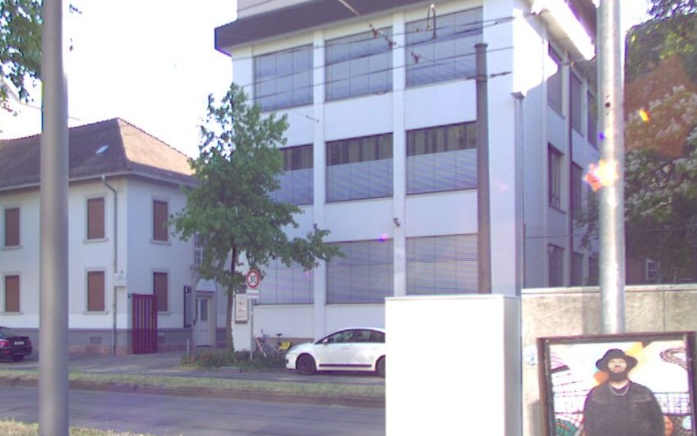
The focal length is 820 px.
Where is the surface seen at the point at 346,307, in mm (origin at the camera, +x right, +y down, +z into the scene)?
(-88, 3189, 30195)

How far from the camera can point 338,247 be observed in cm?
2778

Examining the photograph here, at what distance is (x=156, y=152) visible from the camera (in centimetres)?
4128

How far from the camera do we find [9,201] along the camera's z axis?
127 ft

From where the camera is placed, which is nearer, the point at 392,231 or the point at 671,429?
the point at 671,429

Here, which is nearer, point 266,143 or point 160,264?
point 266,143

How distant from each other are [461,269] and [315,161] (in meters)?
6.78

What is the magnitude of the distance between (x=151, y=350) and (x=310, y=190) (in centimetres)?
1082

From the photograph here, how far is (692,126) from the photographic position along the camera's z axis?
78.6ft

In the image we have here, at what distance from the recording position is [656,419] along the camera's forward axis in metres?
3.81

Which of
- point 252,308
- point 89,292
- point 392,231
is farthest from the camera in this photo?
point 89,292

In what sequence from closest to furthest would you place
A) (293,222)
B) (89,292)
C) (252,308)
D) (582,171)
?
(293,222)
(252,308)
(89,292)
(582,171)

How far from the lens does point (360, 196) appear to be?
100 ft

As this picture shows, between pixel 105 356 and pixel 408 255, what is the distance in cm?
1463

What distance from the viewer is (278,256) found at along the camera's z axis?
26.2 metres

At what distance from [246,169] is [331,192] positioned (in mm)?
6067

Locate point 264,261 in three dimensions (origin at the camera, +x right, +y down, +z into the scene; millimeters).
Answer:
(-2909, 1433, 27943)

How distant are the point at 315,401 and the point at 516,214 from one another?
48.2 feet

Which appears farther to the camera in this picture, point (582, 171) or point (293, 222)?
point (582, 171)

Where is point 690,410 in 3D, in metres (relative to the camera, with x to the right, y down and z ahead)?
(1.46, 0.82, 3.77)

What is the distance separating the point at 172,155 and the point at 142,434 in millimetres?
33215

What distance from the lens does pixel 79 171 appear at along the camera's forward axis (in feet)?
120

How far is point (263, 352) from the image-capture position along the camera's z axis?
26250mm
